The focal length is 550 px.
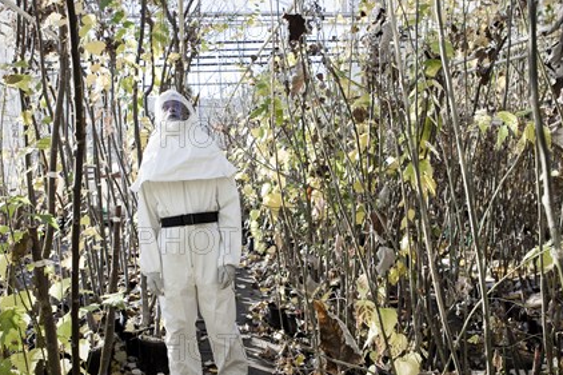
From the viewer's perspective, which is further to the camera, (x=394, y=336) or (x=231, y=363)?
(x=231, y=363)

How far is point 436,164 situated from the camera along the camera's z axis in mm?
2099

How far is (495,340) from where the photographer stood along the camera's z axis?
234cm

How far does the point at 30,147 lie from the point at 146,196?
108cm

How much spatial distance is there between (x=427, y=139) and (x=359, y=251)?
1.62ft

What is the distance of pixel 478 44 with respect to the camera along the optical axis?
7.11 ft

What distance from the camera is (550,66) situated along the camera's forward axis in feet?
3.35

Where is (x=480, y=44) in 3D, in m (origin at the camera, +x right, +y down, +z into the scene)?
(0.78, -0.56, 2.14)

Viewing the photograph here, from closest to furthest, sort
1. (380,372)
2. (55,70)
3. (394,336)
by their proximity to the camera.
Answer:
(394,336) → (380,372) → (55,70)

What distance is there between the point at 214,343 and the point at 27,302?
1.05 metres

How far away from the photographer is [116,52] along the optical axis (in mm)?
2757

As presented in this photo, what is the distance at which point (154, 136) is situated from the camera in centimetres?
257

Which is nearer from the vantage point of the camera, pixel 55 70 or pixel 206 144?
pixel 206 144

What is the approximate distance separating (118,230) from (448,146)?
1031 mm

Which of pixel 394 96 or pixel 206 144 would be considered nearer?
pixel 394 96

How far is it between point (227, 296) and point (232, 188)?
1.67ft

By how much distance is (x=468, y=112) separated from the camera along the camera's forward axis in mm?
1996

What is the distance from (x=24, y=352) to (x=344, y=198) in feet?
4.91

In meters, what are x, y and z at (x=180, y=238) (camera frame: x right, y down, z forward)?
(-0.46, 0.23, 2.50)

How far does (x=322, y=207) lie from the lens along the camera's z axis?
2450 millimetres

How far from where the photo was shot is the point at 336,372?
133 centimetres

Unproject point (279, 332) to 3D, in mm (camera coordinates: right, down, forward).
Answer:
(-14, 872, 3311)

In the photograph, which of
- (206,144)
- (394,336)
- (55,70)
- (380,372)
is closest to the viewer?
(394,336)
